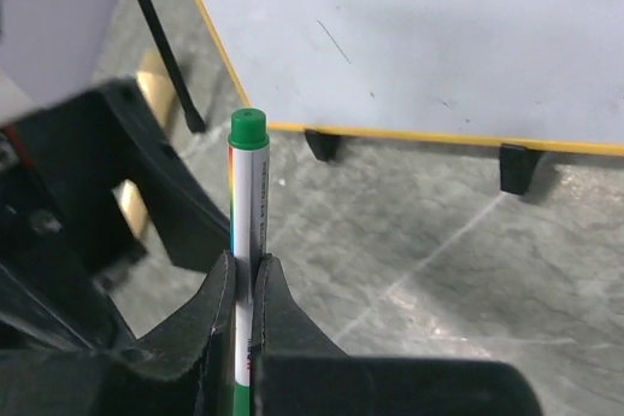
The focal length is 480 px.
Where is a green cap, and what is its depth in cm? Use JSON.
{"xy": [249, 135], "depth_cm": 11.7}
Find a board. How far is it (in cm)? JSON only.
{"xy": [449, 30], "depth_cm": 24.3}
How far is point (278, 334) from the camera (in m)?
0.085
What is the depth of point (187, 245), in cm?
23.3
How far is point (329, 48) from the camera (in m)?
0.306
